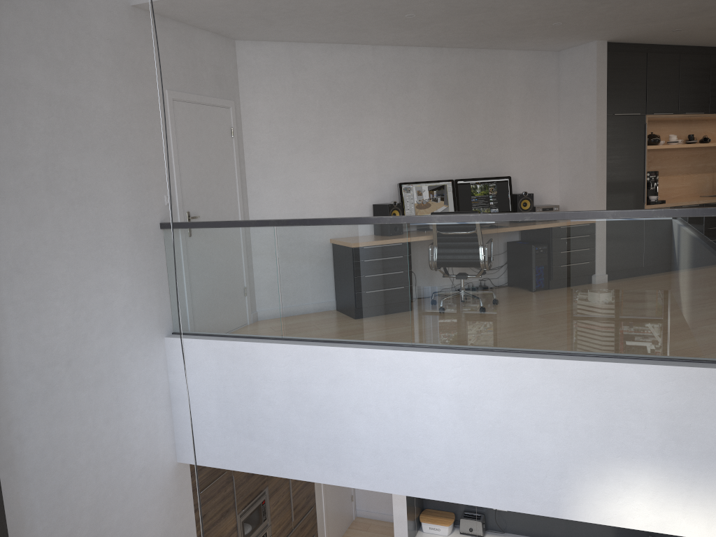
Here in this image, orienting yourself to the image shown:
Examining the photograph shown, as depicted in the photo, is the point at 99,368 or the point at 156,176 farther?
the point at 156,176

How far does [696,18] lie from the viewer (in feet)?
19.6

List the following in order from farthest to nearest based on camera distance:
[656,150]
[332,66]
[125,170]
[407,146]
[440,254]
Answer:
1. [656,150]
2. [407,146]
3. [332,66]
4. [125,170]
5. [440,254]

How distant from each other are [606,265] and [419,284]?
1176mm

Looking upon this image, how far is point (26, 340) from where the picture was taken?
3.74 m

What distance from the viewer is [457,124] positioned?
688 centimetres

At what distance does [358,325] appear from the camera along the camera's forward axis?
4.38 m

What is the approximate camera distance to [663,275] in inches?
142

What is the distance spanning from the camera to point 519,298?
12.9ft

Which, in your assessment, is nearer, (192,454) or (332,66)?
(192,454)

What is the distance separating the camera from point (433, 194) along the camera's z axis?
264 inches

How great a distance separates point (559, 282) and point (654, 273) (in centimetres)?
53

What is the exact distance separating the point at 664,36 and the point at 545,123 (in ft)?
4.92

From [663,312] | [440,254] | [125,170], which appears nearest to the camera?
[663,312]

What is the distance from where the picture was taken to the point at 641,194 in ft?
23.9

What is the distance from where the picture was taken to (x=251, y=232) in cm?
459

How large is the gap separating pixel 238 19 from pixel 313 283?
2344mm

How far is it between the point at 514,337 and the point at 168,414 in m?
2.79

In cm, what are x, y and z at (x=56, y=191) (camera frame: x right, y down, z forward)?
(-191, -49, 393)

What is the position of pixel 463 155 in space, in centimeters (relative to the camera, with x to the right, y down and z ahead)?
(119, -127, 695)

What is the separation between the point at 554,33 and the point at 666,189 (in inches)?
124

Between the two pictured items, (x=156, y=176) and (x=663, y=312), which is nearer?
(x=663, y=312)

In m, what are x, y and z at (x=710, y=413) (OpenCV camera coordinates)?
(2.01, 0.83, 3.54)
